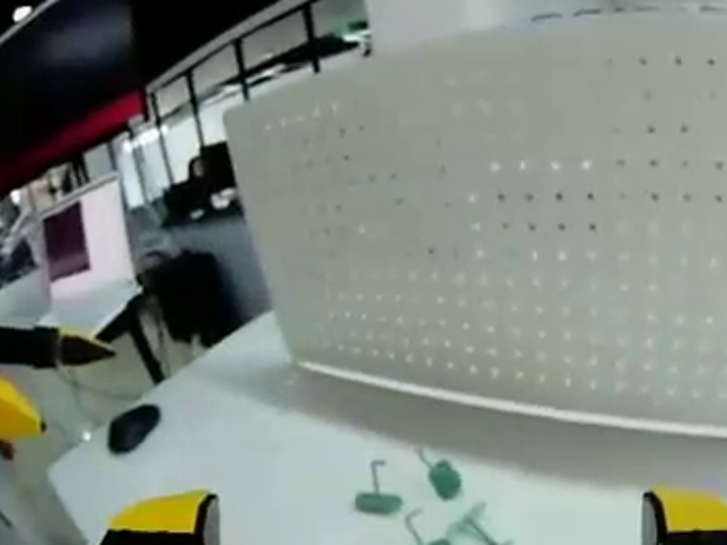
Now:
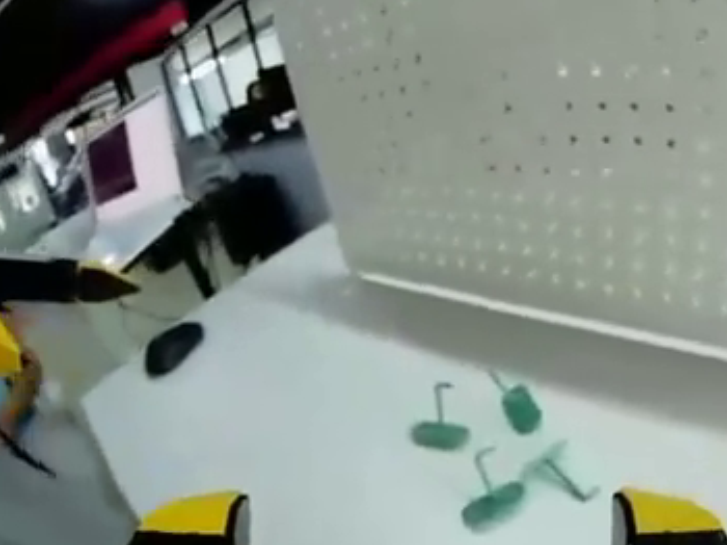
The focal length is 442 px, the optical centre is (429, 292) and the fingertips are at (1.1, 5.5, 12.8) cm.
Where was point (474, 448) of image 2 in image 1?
[405, 511]
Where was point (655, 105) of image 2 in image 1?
[577, 194]
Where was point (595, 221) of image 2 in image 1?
[524, 298]
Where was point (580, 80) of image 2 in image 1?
[509, 174]
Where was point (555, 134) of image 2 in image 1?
[486, 223]
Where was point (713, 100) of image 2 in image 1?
[629, 187]
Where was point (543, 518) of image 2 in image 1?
out of view
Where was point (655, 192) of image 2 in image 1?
[578, 270]
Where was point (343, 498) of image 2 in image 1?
out of view
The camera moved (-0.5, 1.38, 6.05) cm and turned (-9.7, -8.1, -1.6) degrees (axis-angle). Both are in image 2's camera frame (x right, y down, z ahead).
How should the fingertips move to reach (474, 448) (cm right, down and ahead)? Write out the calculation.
Same point in image 1: (405, 511)
Lens distortion: too large to triangulate
Depth ~ 30.6 cm
Right of the camera ~ 3.3 cm
Down from the camera ~ 11.3 cm
Offset = (right, down, depth) - fingertips = (3.3, 11.3, 30.6) - (1.1, 5.5, 12.8) = (2.2, 5.8, 17.8) cm
Would the fingertips close on that exact spot? no
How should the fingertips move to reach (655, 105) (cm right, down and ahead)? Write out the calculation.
Same point in image 1: (577, 194)
Lens distortion: too large to triangulate
Depth ~ 25.1 cm
Right of the camera ~ 15.3 cm
Down from the camera ~ -12.7 cm
Offset = (right, down, depth) - fingertips = (15.3, -12.7, 25.1) - (1.1, 5.5, 12.8) = (14.2, -18.2, 12.3) cm
Would the fingertips close on that exact spot? no
